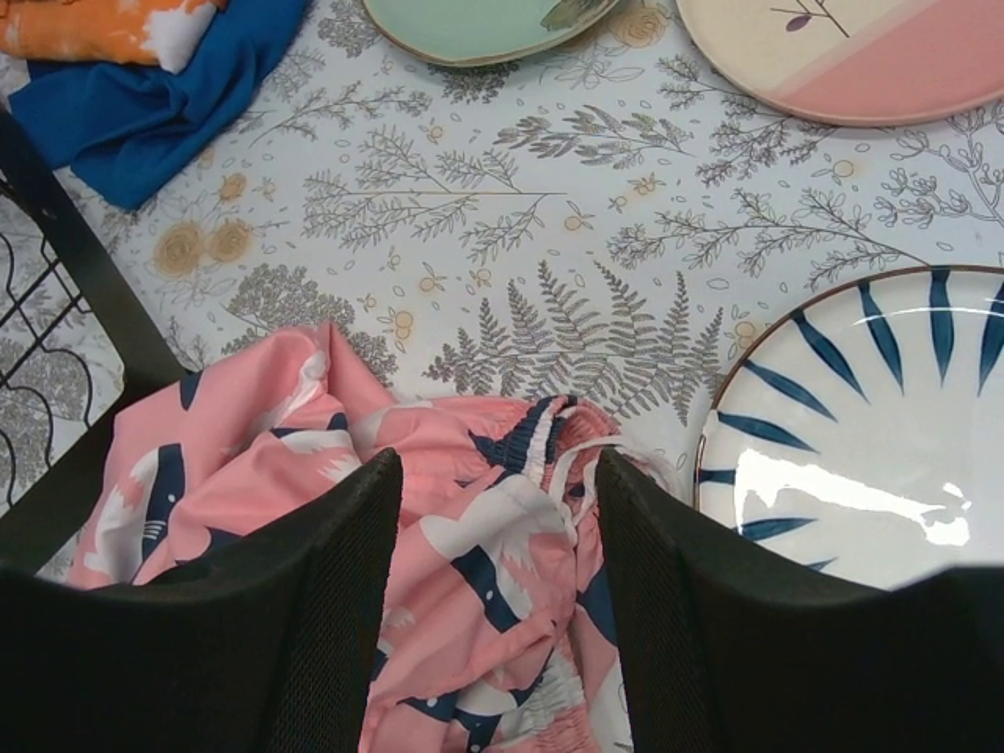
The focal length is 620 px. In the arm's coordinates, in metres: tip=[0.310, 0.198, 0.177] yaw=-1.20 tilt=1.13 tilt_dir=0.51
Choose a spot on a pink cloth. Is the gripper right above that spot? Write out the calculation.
Pink cloth: pixel (469, 596)
Where the gripper would land: (596, 499)
Error right in the picture ≈ -0.044 m
Error up in the picture ≈ -0.041 m
Picture right, in the arm's axes = (cos(yaw), sin(yaw)) = (cos(-1.20), sin(-1.20)) = (0.362, -0.932)
Picture up, in the arm's axes = (-sin(yaw), cos(yaw)) = (0.932, 0.362)
Move = error right × picture right + error up × picture up = -0.044 × (0.362, -0.932) + (-0.041) × (0.932, 0.362) = (-0.054, 0.026) m
New position = tip + move = (0.310, 0.198) + (-0.054, 0.026) = (0.256, 0.224) m
Length of the move = √((-0.054)² + 0.026²) = 0.060 m
Lined up (within 0.02 m)? 0.060 ≥ 0.02, so no
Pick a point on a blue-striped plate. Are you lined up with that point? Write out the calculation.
Blue-striped plate: pixel (855, 440)
Where the gripper would land: (596, 499)
Error right in the picture ≈ 0.115 m
Error up in the picture ≈ 0.024 m
Picture right, in the arm's axes = (cos(yaw), sin(yaw)) = (cos(-1.20), sin(-1.20)) = (0.362, -0.932)
Picture up, in the arm's axes = (-sin(yaw), cos(yaw)) = (0.932, 0.362)
Move = error right × picture right + error up × picture up = 0.115 × (0.362, -0.932) + 0.024 × (0.932, 0.362) = (0.064, -0.098) m
New position = tip + move = (0.310, 0.198) + (0.064, -0.098) = (0.374, 0.100) m
Length of the move = √(0.064² + (-0.098)²) = 0.117 m
Lined up (within 0.02 m)? 0.117 ≥ 0.02, so no
